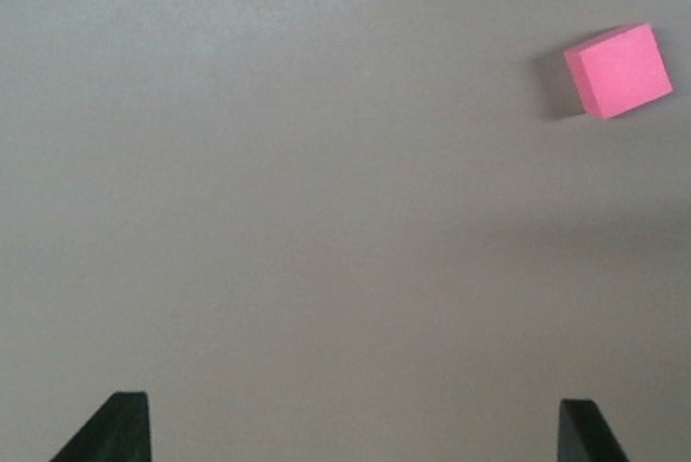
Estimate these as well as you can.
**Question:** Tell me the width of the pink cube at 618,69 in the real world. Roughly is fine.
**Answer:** Maybe 7 cm.

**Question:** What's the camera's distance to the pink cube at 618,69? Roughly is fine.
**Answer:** About 55 cm from the camera.

